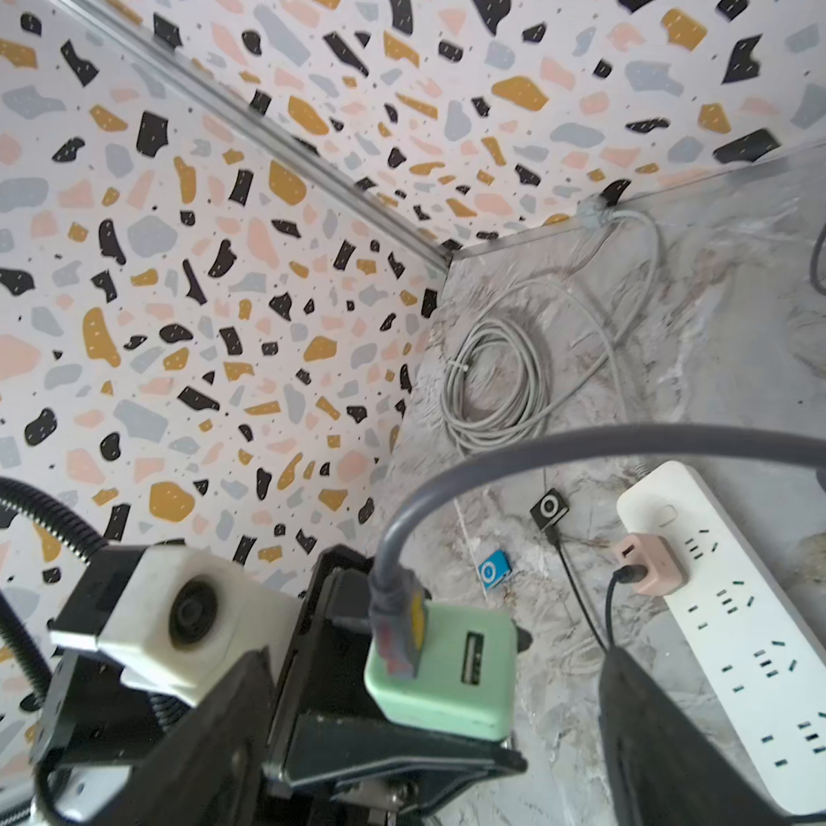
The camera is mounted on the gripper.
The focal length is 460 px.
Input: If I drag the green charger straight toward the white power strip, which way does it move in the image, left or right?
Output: Right.
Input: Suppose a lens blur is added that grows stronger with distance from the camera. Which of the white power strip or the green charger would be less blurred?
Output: The green charger.
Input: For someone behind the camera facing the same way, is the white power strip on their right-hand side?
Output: Yes.
